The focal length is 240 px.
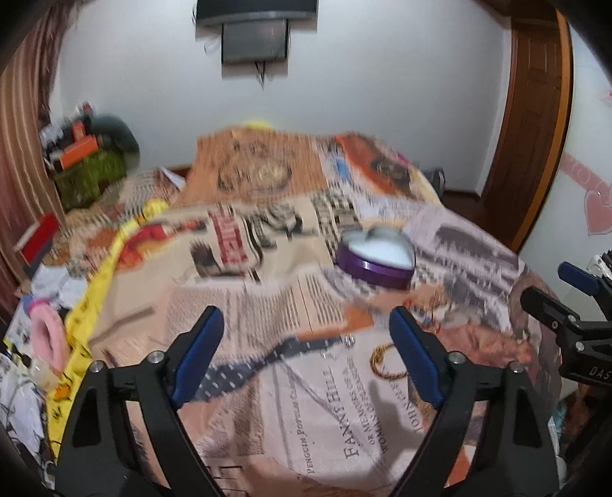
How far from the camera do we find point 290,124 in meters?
1.375

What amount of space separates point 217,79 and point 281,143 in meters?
0.907

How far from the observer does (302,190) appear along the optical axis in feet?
1.943

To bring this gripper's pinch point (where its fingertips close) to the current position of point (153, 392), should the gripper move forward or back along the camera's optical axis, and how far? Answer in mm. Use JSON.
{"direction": "back", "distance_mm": 81}

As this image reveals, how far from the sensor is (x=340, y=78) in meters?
1.196

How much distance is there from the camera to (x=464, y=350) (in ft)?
0.564

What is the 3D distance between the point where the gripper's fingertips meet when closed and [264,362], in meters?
0.091

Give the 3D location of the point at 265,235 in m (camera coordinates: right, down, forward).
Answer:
(-0.062, -0.017, 0.353)

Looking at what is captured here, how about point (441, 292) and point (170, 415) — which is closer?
point (170, 415)

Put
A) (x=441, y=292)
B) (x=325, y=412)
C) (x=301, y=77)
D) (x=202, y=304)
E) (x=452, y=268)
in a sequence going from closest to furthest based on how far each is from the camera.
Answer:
(x=325, y=412) < (x=202, y=304) < (x=441, y=292) < (x=452, y=268) < (x=301, y=77)

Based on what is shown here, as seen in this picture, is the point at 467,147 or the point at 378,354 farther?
the point at 467,147

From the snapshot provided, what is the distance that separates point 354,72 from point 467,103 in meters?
0.997

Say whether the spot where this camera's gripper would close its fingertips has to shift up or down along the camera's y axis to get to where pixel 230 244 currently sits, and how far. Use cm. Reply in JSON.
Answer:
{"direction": "up", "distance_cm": 3.8}

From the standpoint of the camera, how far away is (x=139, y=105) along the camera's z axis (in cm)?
106.4

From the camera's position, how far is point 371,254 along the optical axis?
0.909ft

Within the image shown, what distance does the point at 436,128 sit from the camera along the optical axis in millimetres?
1445

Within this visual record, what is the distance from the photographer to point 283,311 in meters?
0.226

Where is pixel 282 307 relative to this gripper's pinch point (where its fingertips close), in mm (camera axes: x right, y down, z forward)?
(-24, 27, 102)

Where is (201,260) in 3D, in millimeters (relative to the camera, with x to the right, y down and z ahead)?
(-138, 18, 287)

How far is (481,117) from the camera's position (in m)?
1.355

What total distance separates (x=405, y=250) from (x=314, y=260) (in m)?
0.116

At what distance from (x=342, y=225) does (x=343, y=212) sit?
0.029 meters

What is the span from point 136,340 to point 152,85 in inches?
64.73

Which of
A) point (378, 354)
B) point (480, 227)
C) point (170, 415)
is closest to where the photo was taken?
point (170, 415)

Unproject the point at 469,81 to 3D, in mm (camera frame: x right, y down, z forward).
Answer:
(1289, -1305, 1155)

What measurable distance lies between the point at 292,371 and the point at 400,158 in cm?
85.7

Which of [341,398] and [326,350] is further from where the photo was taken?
[326,350]
